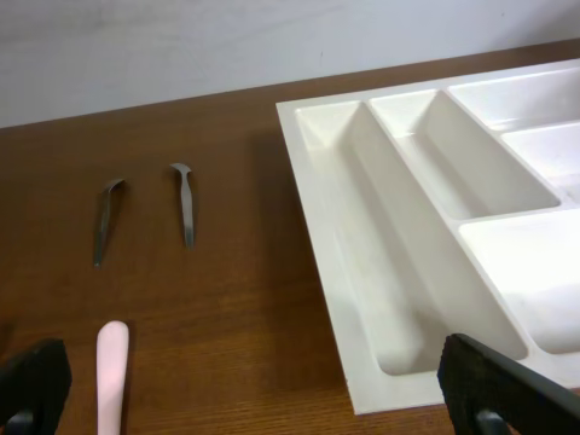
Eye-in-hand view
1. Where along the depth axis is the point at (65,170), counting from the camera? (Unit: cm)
That's 44.8 centimeters.
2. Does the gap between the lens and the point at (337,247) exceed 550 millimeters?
No
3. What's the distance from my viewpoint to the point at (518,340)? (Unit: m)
Estimated at 0.202 meters.
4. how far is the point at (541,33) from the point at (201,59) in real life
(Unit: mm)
My estimate is 508 millimeters.
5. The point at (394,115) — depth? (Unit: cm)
It's about 43.0 centimeters away.
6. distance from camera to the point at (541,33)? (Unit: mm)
I'd say 613 millimeters.
